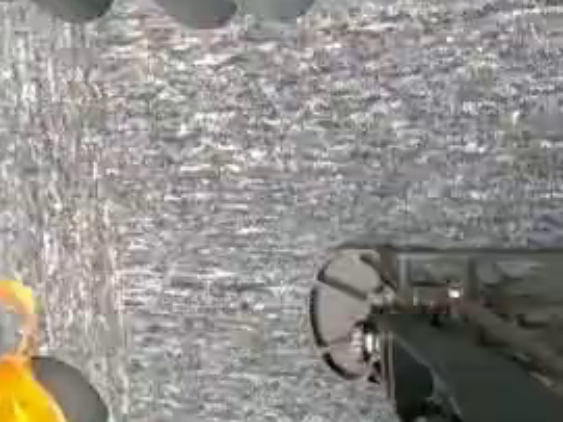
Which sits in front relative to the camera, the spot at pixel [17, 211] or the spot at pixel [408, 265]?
spot at pixel [408, 265]
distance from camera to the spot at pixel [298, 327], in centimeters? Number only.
70.5
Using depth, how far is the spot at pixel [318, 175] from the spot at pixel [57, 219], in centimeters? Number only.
24.6
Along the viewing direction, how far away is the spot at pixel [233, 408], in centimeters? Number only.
73.9
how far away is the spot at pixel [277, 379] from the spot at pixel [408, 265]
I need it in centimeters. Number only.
14.7
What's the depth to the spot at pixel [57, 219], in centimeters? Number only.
77.3
